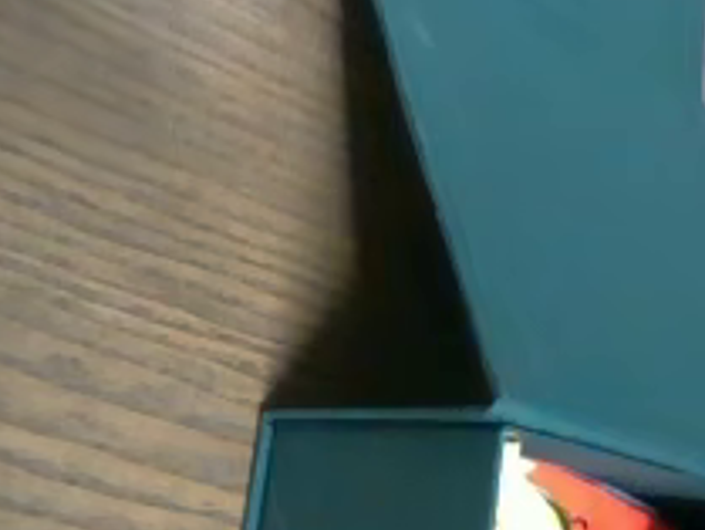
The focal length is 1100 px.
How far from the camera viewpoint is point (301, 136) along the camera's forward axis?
32.5cm

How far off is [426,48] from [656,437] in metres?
0.123

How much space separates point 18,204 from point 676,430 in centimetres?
18.0

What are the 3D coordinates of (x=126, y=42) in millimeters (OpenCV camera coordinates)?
(-59, -58, 285)

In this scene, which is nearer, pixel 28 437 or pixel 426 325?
pixel 28 437

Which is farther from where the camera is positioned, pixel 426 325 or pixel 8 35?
pixel 426 325

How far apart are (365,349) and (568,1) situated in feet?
0.515

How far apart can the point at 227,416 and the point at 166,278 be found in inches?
1.65

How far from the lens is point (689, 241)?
381 millimetres

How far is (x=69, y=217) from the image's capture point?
0.268 metres

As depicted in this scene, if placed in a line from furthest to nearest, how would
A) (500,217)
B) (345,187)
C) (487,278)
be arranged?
(345,187), (500,217), (487,278)

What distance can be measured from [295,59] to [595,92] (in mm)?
118

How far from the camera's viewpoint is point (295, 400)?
1.029 ft

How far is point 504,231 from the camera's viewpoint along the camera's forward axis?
29.6cm

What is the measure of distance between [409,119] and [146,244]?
76 mm

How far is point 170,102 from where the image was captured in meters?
0.294

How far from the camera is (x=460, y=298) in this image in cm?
26.7

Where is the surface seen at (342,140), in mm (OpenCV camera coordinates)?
(-4, -37, 337)

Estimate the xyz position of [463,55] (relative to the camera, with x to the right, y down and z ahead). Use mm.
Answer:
(31, -61, 337)

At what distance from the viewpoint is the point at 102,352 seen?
0.271 m

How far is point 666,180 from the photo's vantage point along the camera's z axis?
396 mm

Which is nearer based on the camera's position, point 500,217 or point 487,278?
point 487,278

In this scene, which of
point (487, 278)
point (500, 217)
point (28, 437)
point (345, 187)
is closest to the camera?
point (28, 437)
